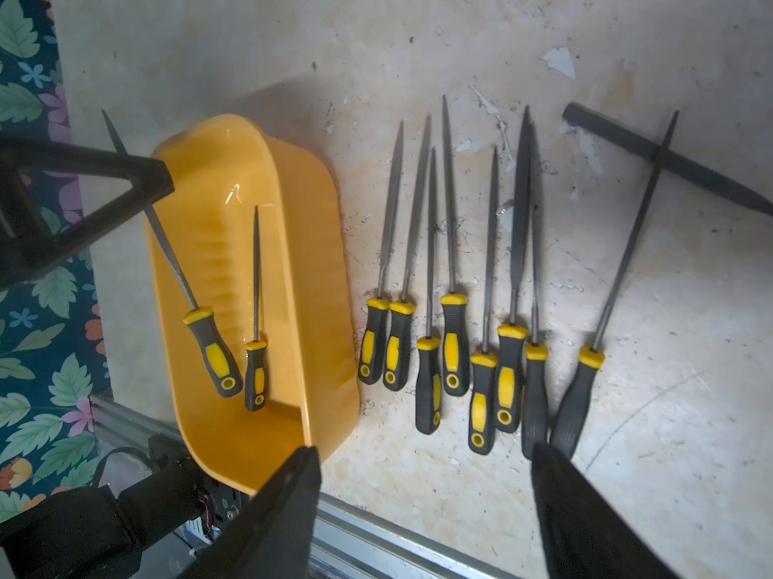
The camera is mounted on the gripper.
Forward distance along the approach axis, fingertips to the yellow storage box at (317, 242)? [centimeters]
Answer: 14.4
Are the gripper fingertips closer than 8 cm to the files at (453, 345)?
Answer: no
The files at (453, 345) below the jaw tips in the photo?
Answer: no
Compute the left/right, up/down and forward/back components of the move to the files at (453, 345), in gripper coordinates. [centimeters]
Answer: 2.1 to the right; 4.0 down; 10.7 forward
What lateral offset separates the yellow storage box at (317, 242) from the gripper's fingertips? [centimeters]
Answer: 6.8 to the left
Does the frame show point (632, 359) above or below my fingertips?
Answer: above
